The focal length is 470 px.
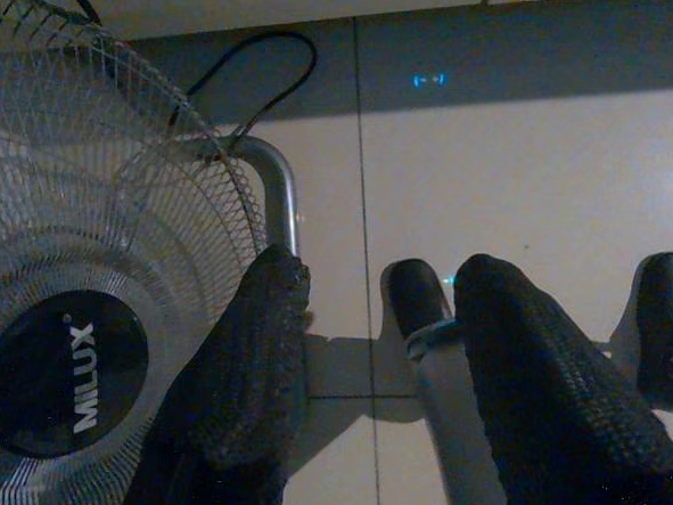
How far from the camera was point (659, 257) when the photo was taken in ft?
1.87

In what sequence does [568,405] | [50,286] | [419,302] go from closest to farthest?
[568,405], [50,286], [419,302]

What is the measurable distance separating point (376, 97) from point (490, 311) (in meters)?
0.57

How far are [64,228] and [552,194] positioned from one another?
1.780ft

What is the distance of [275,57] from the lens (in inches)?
24.51

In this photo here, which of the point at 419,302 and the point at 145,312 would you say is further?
the point at 419,302

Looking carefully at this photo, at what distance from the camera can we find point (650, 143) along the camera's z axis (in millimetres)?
578

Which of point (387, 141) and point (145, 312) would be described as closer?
point (145, 312)

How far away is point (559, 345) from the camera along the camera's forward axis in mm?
68

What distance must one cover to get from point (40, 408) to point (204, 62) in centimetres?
50.0

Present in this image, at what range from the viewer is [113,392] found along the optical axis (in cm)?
29.9

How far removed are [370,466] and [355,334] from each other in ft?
0.59

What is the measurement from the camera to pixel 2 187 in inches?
11.41

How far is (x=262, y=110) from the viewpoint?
62.3 cm

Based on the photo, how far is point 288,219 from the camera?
606 mm

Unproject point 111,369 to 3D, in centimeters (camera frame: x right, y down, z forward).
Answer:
(-14.3, 7.5, 29.8)

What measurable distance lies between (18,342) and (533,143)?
0.58m

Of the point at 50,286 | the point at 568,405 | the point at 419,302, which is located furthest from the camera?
the point at 419,302

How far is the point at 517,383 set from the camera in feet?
0.23

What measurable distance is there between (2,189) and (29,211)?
19mm

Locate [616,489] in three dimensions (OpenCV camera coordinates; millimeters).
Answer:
(32, 27, 54)

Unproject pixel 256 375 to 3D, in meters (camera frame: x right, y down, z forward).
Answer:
(-0.011, 0.017, 0.066)
